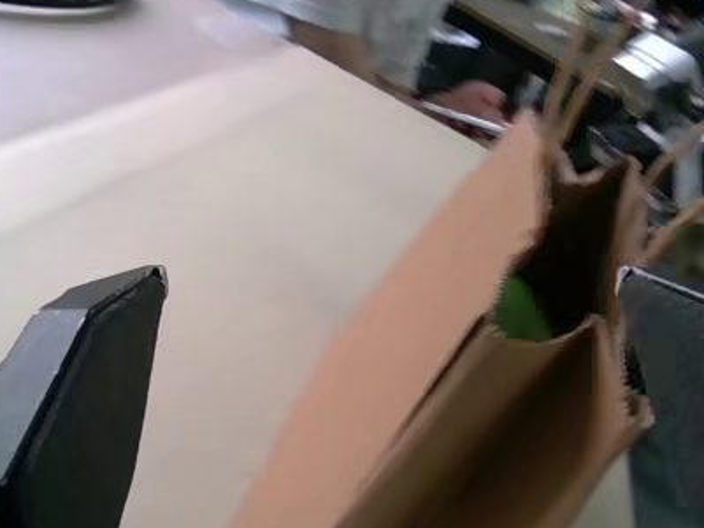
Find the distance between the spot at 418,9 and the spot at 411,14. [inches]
0.7 inches
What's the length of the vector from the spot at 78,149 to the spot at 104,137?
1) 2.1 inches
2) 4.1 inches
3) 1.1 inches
3
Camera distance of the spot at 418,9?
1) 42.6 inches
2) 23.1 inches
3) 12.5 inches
1
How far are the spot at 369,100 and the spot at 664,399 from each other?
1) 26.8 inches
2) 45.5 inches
1
